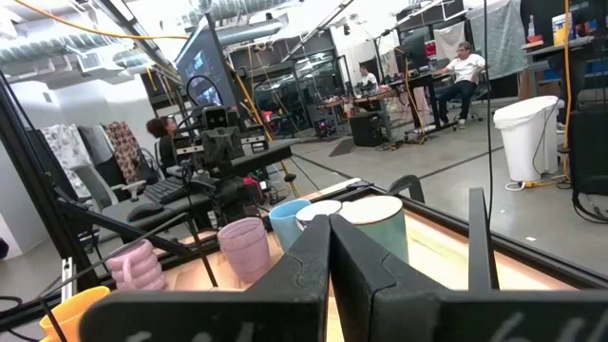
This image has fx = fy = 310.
Can you tell how far pixel column 430, row 242 is from the camera? approx. 1.8 ft
For this image, determine the depth of pixel column 364, row 89. approx. 18.8 ft
If you measured from the camera, would pixel column 502, row 73 or pixel column 420, row 161 be closer? pixel column 420, row 161
Tell me if pixel column 525, row 29 is nearer to the camera than 9 ft. no
which of pixel column 325, row 150 and pixel column 474, row 118 does the camera see from farther away pixel column 325, row 150
